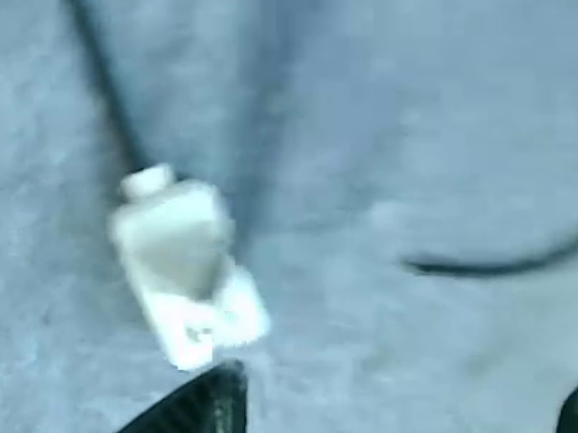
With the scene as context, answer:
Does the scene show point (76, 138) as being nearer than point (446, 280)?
Yes

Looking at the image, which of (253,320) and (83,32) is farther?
(253,320)

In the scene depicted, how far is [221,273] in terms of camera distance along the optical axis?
198 millimetres

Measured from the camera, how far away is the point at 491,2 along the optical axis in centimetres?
18.4

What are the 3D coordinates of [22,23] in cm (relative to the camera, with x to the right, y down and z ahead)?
(-6.9, -4.9, 17.2)

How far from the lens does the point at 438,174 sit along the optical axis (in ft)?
0.649

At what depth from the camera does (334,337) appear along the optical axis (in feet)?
0.691

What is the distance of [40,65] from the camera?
176 mm

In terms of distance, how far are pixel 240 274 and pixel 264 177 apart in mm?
32

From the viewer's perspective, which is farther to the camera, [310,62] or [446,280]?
[446,280]

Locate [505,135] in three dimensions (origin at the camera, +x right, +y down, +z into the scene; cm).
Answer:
(6.5, -2.4, 19.7)

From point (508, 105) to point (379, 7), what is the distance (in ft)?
0.159

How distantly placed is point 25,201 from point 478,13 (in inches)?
5.43

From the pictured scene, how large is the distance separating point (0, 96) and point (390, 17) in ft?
0.352

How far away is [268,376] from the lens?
21.2 centimetres

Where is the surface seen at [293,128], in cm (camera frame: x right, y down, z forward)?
(0.1, -2.5, 18.9)

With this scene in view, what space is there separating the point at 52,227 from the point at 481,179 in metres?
0.129

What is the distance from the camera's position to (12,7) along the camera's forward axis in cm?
17.1

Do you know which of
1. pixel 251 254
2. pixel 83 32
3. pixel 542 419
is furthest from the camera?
pixel 542 419

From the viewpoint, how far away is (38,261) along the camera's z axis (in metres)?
0.192

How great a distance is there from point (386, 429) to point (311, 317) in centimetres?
5.3

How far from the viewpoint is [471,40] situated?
0.187 m

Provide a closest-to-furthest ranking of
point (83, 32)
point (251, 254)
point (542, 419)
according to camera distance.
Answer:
1. point (83, 32)
2. point (251, 254)
3. point (542, 419)
